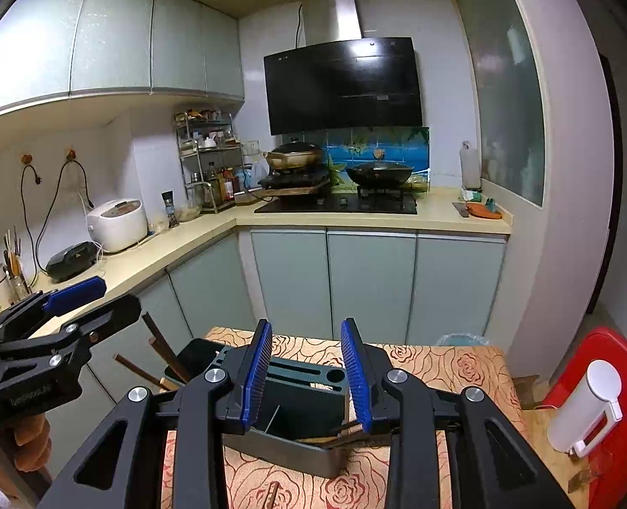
How far back from the lens is the spot at pixel 198,333?
[A] 976 mm [B] 1998 mm
Answer: [A]
How far is the spot at pixel 245,290 from me, looking through this camera?
[A] 683 mm [B] 1311 mm
Answer: [B]
Which is more close to camera, the spot at pixel 400,323 or the spot at pixel 363,155?
[A] the spot at pixel 400,323 [B] the spot at pixel 363,155
Answer: [A]
Find the distance between the spot at pixel 470,190 and the camera.
[A] 2121 mm [B] 1190 mm
Answer: [B]
Is it the case that the spot at pixel 222,254 lies farther from the camera than the spot at pixel 231,166?
[A] Yes [B] No
Answer: [B]
Not the pixel distance, the real one: how far is the spot at pixel 222,254 from the spot at pixel 231,166?
[A] 375 mm [B] 1228 mm [C] 2220 mm [D] 679 mm
Answer: [D]
